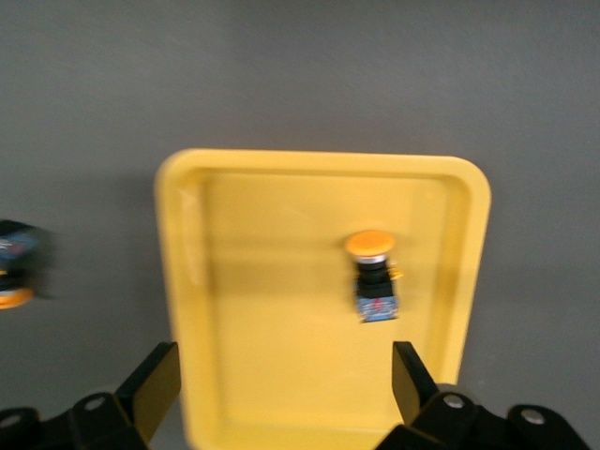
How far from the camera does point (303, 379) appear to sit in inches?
15.10

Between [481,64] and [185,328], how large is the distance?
34.2 centimetres

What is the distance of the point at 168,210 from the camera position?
0.302m

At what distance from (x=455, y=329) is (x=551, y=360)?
0.404 ft

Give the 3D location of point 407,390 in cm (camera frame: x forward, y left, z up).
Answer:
(12.5, -3.6, -5.7)

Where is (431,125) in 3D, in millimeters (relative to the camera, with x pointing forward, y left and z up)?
(293, -105, 82)

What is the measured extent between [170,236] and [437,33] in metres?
0.268

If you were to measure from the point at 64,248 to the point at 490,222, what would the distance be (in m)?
0.401

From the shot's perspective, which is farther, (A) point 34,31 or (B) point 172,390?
(A) point 34,31

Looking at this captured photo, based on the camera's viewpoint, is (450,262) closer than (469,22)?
No

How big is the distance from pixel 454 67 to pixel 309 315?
0.251 m

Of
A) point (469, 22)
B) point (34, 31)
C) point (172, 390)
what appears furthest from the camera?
point (34, 31)

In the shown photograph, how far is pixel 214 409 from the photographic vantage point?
0.399 m

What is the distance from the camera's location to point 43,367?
0.403 metres

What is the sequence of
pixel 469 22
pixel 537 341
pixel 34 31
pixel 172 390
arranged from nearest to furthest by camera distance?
pixel 172 390
pixel 469 22
pixel 34 31
pixel 537 341

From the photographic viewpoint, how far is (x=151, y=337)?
1.249 ft

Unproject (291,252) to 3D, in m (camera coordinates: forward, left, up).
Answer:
(0.336, 0.011, -0.024)

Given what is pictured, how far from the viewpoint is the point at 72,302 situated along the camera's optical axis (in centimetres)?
37.3

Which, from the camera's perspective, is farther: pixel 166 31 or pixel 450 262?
pixel 450 262

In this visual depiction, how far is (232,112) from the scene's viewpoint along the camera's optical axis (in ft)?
0.983

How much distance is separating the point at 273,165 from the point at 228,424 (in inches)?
11.99

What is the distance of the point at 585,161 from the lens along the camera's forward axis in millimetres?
294

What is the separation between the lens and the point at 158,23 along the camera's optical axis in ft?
0.924
